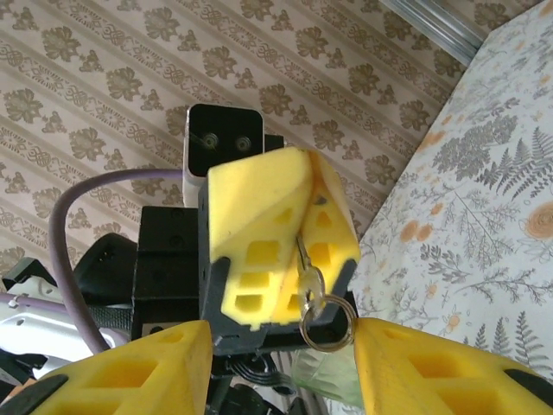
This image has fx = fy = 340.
small silver key position in the image: x=302, y=260
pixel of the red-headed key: Not found
